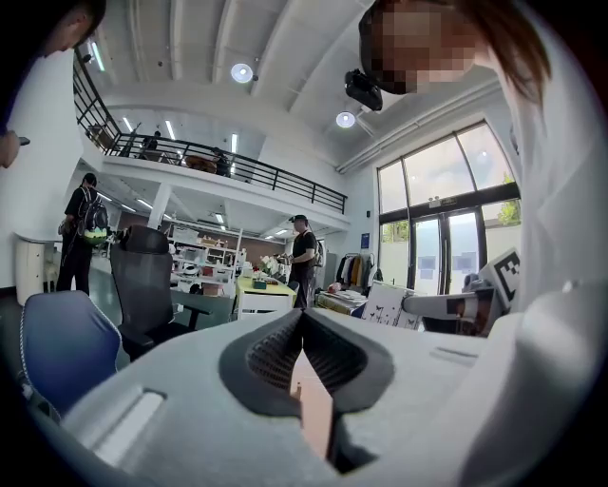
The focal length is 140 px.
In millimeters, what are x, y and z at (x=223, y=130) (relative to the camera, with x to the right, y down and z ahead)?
(-3091, -4257, 4380)

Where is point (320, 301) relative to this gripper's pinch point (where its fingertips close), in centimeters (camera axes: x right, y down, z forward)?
(42.6, 145.6, 323.4)

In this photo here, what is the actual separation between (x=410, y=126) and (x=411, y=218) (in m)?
2.519

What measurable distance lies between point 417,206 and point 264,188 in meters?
3.913

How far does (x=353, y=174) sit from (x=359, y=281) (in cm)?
385.8

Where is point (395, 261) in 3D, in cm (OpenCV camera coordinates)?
(245.6, 56.9, 339.4)

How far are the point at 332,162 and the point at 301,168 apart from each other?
4.314 feet

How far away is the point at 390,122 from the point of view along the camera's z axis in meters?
3.319

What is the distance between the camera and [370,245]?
3887 millimetres

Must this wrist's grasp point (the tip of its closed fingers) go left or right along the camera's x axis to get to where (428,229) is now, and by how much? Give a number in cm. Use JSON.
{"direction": "right", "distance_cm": 300.7}

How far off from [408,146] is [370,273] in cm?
379.1

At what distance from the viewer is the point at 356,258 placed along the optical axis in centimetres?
374.8

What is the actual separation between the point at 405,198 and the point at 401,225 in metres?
0.797

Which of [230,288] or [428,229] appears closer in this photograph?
[428,229]

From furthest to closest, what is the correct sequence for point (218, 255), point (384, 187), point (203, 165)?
point (218, 255)
point (384, 187)
point (203, 165)

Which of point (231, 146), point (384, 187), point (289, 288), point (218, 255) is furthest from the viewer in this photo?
point (218, 255)

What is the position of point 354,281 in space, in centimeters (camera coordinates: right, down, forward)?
(137.0, 109.5, 358.5)

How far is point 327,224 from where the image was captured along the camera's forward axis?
4342 mm

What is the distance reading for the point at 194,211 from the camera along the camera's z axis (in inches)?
197.86

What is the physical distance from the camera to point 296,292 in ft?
5.634

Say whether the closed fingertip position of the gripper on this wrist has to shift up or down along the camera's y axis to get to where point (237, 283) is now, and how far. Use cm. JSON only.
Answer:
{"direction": "down", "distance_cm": 48.3}

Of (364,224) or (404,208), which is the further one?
(364,224)

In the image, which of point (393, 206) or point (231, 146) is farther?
point (231, 146)

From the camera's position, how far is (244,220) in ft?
18.317

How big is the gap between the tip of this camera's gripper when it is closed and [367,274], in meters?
3.741

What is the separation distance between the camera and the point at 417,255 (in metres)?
2.937

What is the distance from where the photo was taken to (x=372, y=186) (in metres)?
4.146
